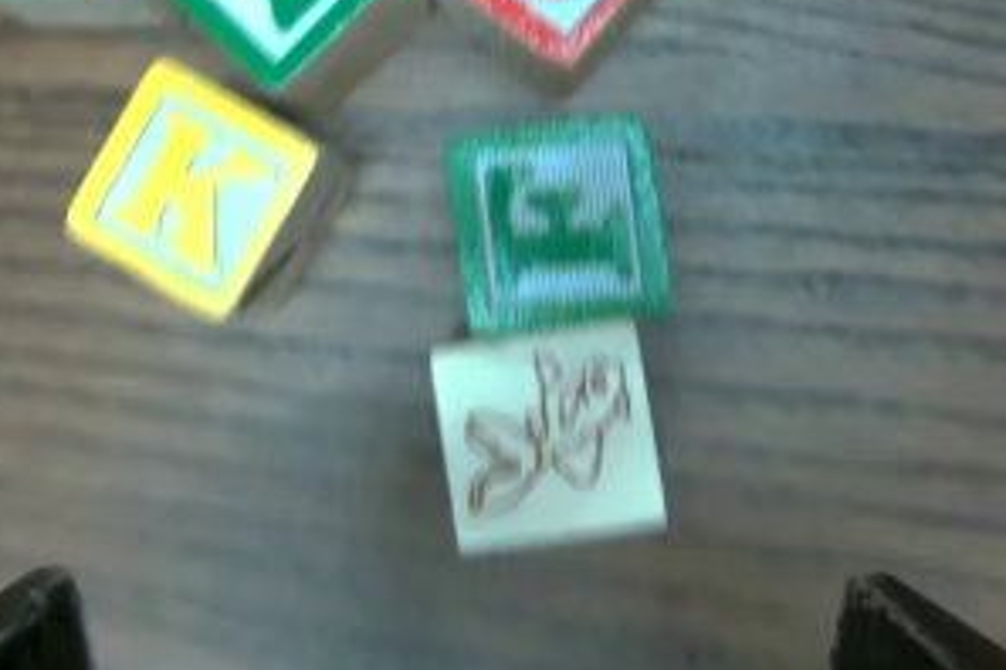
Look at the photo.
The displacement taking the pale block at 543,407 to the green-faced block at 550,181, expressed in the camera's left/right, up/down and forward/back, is 0.001 m right, 0.032 m up and 0.001 m forward.
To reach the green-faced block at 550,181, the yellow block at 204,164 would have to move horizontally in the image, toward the right.
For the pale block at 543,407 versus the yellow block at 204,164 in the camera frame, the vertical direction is down.
